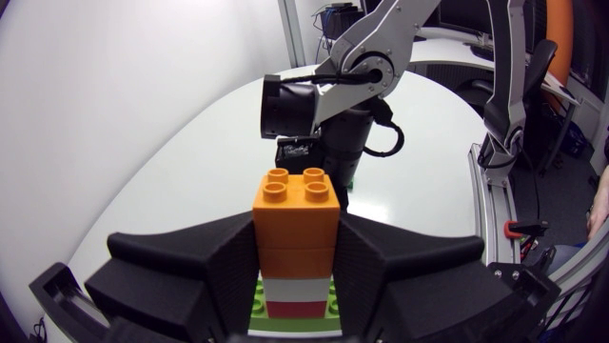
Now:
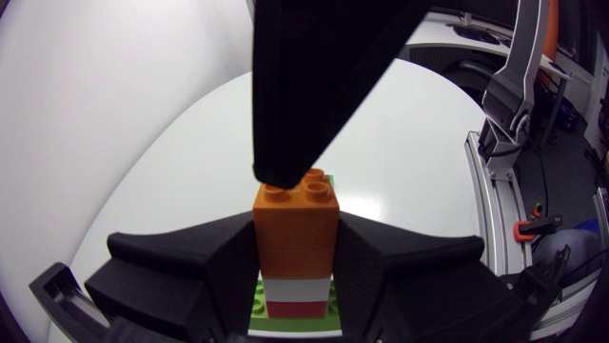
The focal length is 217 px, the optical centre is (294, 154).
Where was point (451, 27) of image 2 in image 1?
[468, 46]
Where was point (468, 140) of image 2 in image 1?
[471, 151]
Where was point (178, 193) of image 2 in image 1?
[208, 177]
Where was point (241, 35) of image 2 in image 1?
[269, 38]
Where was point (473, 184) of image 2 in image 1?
[472, 189]
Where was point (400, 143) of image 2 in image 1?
[411, 149]
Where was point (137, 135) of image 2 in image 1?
[165, 121]
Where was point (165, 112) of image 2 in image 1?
[193, 103]
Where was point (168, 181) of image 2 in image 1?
[197, 166]
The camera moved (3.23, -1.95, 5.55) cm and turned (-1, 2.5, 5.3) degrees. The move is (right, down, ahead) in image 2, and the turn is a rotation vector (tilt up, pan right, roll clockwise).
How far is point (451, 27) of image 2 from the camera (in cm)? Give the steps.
Match in image 1: (468, 46)
Lens distortion: too large to triangulate
Depth by eye ≈ 98.7 cm
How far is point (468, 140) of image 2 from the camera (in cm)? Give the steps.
Match in image 1: (471, 151)
Lens distortion: too large to triangulate
Depth by eye ≈ 30.9 cm
